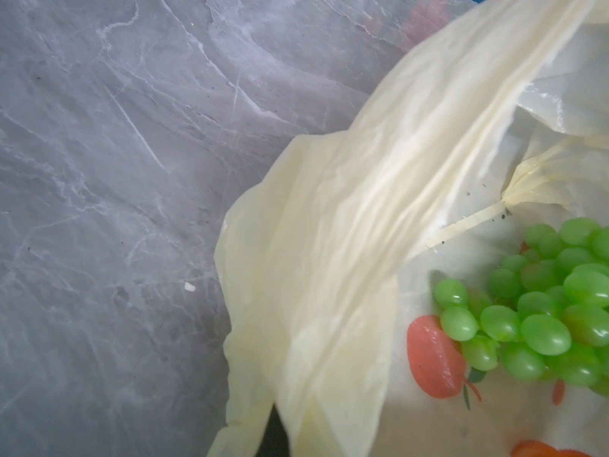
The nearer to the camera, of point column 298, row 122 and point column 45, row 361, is point column 45, row 361.
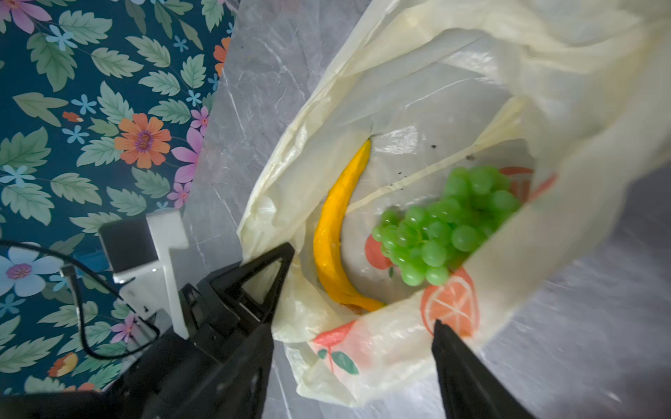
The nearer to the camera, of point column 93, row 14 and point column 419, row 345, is point column 419, row 345.
